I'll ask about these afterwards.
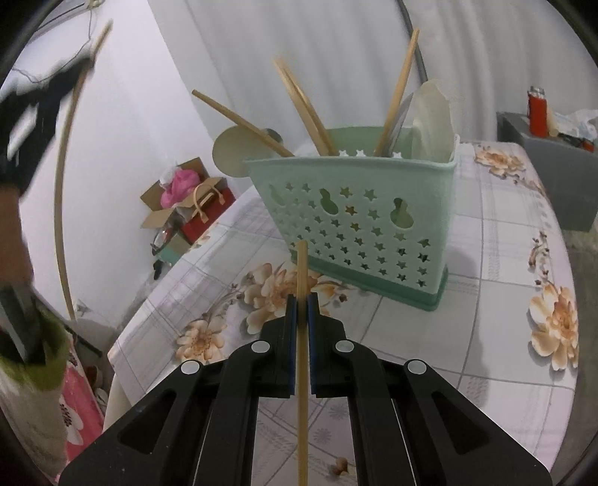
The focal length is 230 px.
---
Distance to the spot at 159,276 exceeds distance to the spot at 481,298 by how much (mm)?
1132 millimeters
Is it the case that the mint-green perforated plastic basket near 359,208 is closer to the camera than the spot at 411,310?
Yes
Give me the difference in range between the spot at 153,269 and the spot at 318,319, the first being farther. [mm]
1304 millimeters
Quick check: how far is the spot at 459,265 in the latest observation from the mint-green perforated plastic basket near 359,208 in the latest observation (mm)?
139 millimeters
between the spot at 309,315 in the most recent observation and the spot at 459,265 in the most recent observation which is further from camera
The spot at 459,265 in the most recent observation
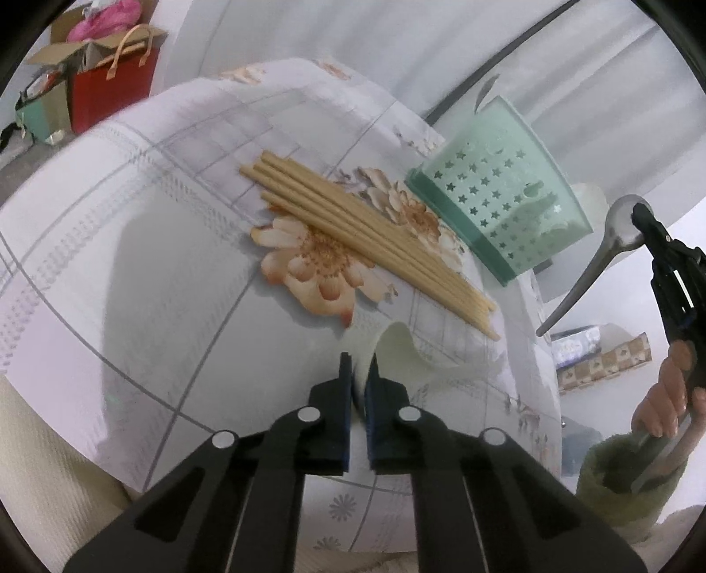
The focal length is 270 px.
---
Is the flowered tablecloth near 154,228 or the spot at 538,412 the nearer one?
The flowered tablecloth near 154,228
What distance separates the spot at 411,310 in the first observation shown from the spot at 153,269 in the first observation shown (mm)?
1702 millimeters
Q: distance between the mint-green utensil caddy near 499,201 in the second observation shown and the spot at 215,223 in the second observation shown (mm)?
269 millimeters
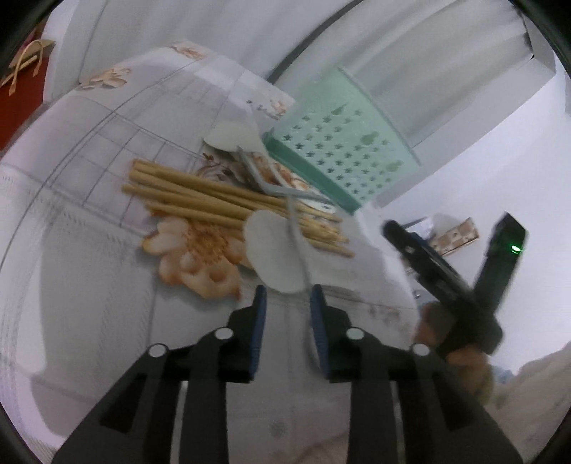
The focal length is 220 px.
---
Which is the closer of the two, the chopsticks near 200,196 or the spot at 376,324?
The chopsticks near 200,196
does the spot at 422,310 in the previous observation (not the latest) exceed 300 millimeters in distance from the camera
No
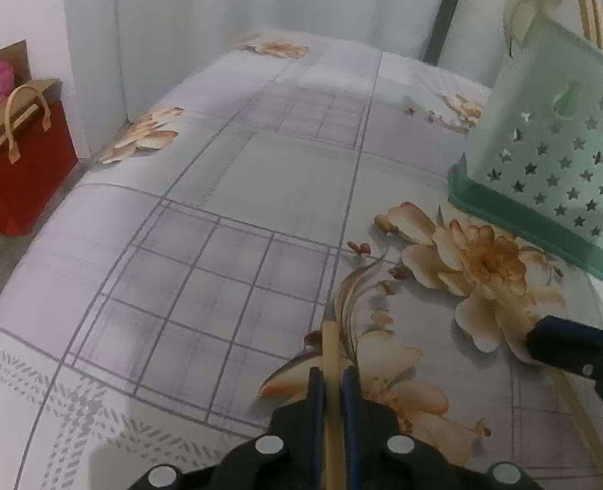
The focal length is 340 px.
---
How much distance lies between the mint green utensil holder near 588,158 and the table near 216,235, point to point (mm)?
222 millimeters
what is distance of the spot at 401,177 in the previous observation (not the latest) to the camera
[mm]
275 millimeters
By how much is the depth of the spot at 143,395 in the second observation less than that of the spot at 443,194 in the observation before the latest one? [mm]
1139 millimeters
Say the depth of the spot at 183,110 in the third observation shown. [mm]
193 millimeters
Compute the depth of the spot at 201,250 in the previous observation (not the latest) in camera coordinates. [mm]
137 millimeters
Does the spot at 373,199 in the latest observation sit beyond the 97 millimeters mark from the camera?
Yes
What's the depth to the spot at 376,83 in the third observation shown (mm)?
925 millimeters
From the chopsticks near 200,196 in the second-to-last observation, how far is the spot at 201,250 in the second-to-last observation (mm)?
44 millimeters
